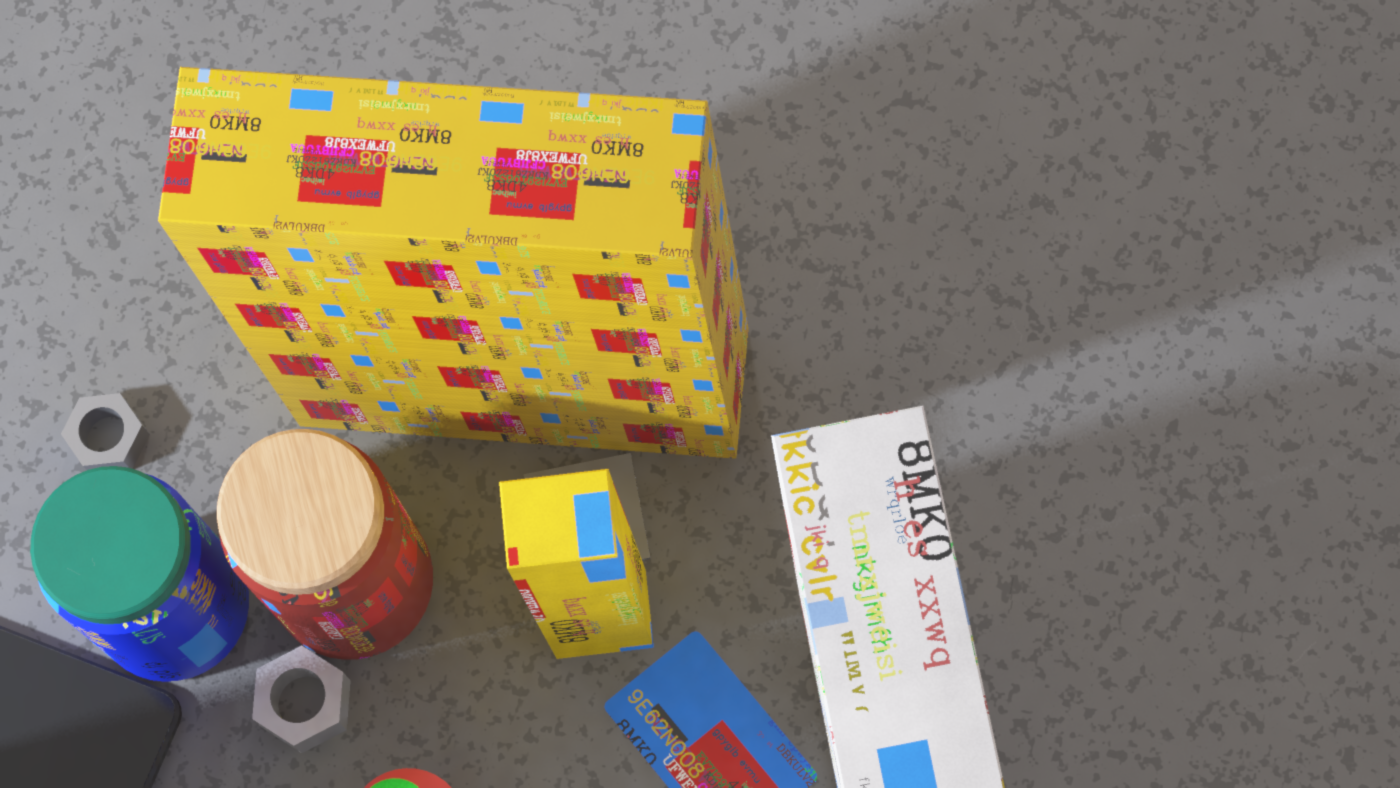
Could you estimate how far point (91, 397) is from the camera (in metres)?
1.53

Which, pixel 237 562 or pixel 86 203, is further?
pixel 86 203

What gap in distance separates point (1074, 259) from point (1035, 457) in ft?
0.31

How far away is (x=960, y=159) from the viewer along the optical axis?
155.0 cm

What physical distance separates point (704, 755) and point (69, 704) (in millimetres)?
283

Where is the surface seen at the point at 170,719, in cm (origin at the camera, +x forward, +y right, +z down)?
(149.5, -23.4, 14.4)

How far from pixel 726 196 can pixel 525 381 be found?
6.95 inches

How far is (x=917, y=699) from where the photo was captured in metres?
1.18

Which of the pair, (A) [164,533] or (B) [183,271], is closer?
(A) [164,533]

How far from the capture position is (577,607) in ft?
4.60

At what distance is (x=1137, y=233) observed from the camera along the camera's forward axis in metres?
1.53

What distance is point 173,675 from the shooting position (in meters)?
1.49

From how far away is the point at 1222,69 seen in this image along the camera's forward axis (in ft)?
5.10

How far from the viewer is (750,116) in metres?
1.56

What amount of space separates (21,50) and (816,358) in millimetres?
406

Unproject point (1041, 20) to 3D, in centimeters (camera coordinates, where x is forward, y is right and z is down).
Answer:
(156.6, 15.8, -17.3)

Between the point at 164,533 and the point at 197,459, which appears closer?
the point at 164,533
